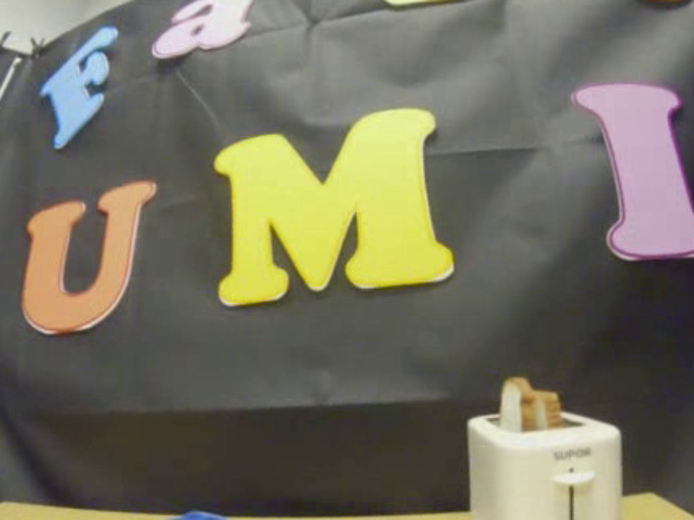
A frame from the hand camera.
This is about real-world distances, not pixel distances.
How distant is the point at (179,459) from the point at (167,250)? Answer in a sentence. My estimate is 374 millimetres.
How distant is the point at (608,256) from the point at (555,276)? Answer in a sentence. My estimate is 77 millimetres.
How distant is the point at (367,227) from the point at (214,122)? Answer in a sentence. My estimate is 384 millimetres.
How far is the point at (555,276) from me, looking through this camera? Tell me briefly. Close to 621 millimetres.
